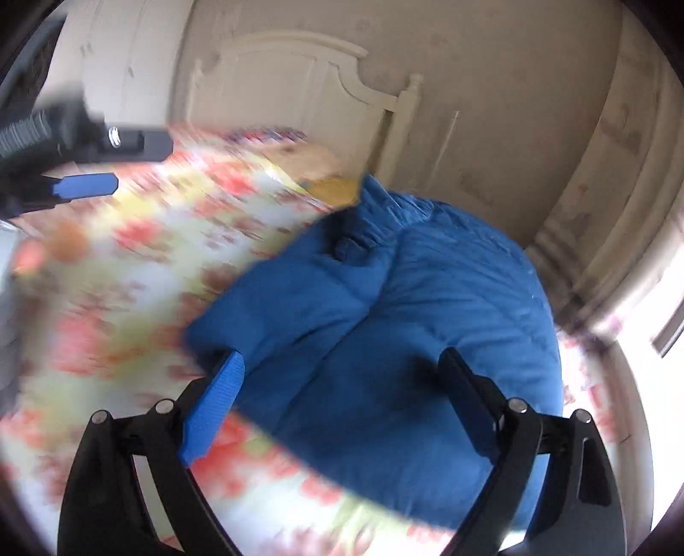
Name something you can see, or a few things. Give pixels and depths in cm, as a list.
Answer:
- headboard [299,86]: 102.2 cm
- folded blue jacket [385,325]: 13.9 cm

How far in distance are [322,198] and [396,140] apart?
1.362 feet

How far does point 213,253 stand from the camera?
303mm

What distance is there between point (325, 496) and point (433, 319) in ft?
0.46

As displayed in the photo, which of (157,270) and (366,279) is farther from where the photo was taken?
(157,270)

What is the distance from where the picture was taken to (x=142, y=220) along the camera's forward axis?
309 millimetres

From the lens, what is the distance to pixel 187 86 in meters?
1.37

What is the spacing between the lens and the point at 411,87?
0.82 metres

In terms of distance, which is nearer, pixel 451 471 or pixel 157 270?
pixel 451 471

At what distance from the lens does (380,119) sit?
958mm

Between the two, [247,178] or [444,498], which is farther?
[247,178]

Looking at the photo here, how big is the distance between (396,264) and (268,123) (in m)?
1.39

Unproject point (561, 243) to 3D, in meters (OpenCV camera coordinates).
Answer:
(0.691, -0.124, 0.603)

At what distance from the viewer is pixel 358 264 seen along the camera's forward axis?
0.567 feet

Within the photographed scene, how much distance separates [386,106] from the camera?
91.4 centimetres

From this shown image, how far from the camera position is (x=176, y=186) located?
369 millimetres

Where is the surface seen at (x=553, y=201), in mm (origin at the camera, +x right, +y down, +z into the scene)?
(875, -334, 783)

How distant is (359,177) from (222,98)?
1073 mm
